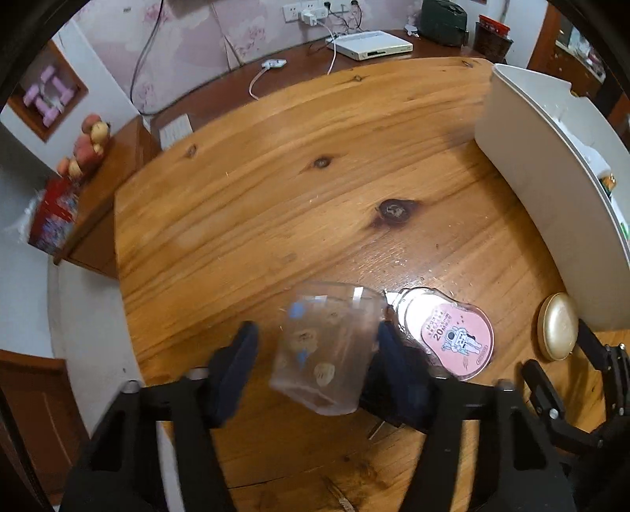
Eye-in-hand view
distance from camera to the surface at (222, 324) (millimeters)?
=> roughly 151mm
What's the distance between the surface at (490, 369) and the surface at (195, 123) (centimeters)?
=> roughly 93.1cm
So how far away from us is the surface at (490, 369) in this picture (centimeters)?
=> roughly 12.2cm
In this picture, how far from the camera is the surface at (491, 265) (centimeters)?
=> roughly 14.3cm
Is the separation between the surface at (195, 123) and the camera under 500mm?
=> no
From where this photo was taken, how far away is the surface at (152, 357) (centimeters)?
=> roughly 14.7cm
